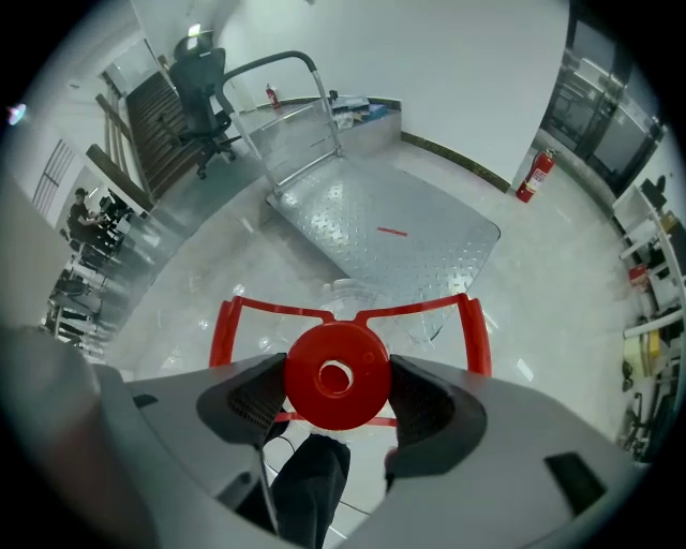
farther of the spot at 481,225 and the spot at 298,249 ... the spot at 298,249
distance camera to the spot at 415,132 ... 108.5 centimeters
the spot at 375,174 z distance from camera ... 77.3 centimeters
the spot at 239,175 camera range ... 84.5 centimeters
